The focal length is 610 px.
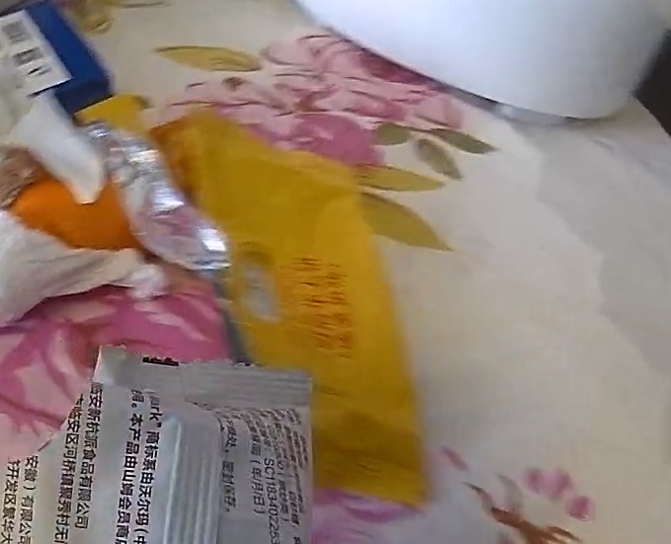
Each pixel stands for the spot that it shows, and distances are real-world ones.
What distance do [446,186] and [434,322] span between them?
72 millimetres

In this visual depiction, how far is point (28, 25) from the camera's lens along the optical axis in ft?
0.829

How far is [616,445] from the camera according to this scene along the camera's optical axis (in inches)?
7.74

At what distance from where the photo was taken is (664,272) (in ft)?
0.849

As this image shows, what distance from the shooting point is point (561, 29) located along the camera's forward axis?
0.820 feet

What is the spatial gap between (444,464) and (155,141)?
13.3 centimetres

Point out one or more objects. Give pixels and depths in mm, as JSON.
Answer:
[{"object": "white tissue wad", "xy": [19, 270], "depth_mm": 158}, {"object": "floral tablecloth", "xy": [612, 437], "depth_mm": 198}, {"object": "yellow packet", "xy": [325, 329], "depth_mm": 187}]

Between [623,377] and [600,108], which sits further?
[600,108]

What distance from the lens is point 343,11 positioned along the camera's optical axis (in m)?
0.289

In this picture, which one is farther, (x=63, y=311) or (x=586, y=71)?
(x=586, y=71)

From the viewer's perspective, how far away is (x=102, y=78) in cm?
23.3

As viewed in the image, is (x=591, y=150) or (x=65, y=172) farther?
(x=591, y=150)

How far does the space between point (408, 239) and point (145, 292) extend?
100 mm

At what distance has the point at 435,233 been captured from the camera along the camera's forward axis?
0.780 feet

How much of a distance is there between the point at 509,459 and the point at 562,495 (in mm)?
22

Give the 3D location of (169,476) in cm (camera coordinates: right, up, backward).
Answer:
(-2.6, -3.3, -9.1)

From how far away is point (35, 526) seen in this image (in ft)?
0.273

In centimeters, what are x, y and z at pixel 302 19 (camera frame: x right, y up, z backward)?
(-1.0, 14.3, -32.3)
